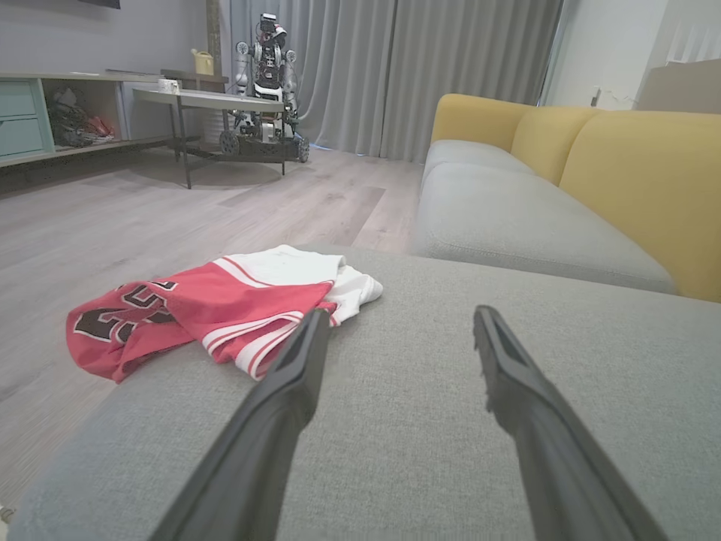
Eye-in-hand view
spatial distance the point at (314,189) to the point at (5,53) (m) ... 1.52
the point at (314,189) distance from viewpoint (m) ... 2.17
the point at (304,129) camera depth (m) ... 3.58
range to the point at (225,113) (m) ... 2.68
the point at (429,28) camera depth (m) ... 2.99
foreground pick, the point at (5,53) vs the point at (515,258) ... point at (515,258)
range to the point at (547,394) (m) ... 0.07
